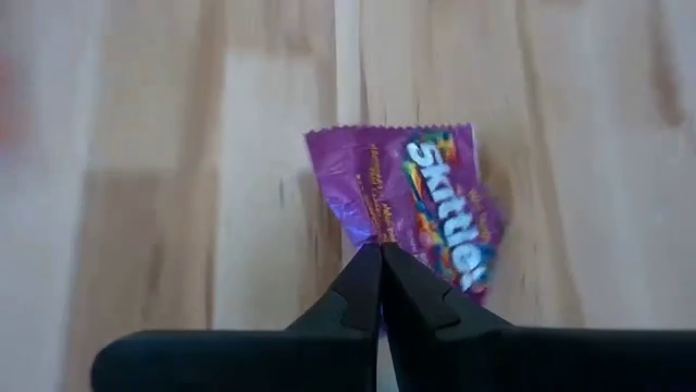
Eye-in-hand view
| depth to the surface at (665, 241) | 15.9 centimeters |
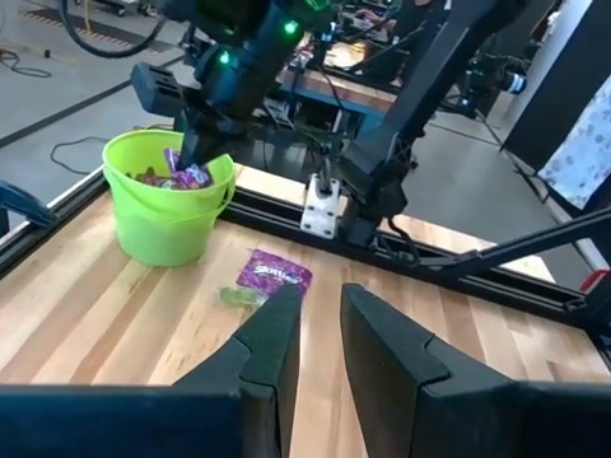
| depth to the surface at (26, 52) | 337.7 centimeters |
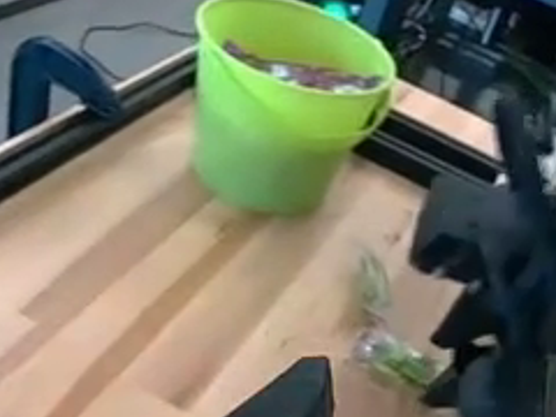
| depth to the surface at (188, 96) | 68.1 centimeters |
